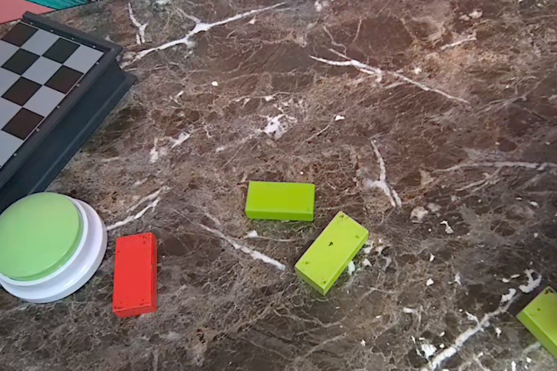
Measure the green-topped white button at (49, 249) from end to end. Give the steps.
Real span ≈ 8.6 cm
Edge pixels: (7, 207), (84, 284)
Span in the image = √((84 − 7)² + (284 − 207)²) = 109 px
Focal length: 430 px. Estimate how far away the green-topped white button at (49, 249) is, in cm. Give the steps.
Distance = focal length × real span / span in the image = 430 × 8.6 / 109 = 33.9 cm
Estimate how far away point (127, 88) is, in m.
0.444
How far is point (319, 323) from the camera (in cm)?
32.9
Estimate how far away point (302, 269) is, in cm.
33.4
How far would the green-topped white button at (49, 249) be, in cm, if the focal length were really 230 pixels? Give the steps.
Distance = focal length × real span / span in the image = 230 × 8.6 / 109 = 18.1 cm
